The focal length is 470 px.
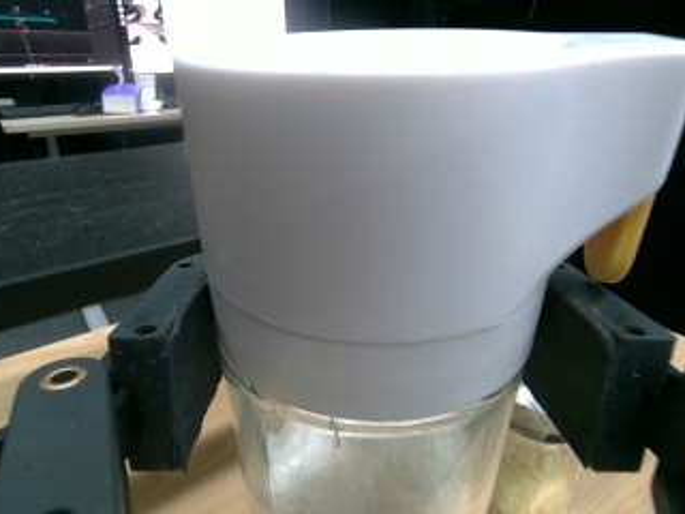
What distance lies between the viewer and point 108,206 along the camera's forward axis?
203 mm

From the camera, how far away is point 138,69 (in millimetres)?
1659

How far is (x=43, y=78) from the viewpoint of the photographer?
1481 millimetres

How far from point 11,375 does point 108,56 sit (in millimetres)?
1514

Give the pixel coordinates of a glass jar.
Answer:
(369, 467)

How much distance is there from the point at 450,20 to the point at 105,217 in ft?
4.863

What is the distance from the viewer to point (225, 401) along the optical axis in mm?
400

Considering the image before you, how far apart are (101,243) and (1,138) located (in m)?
1.915

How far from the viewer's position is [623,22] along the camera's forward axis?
1.076 m

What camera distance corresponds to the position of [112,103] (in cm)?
134.0

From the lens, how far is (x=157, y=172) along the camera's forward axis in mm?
264

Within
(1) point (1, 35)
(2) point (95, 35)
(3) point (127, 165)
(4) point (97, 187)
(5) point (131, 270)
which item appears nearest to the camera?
(5) point (131, 270)

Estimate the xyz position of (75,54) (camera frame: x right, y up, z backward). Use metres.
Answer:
(-0.902, 0.685, -1.520)

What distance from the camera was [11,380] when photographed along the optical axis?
416 millimetres

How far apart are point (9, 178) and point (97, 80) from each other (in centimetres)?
166.7

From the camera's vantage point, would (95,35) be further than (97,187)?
Yes

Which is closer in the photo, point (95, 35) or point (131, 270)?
point (131, 270)

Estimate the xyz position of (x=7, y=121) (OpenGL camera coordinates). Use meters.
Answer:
(-0.916, 0.372, -1.218)
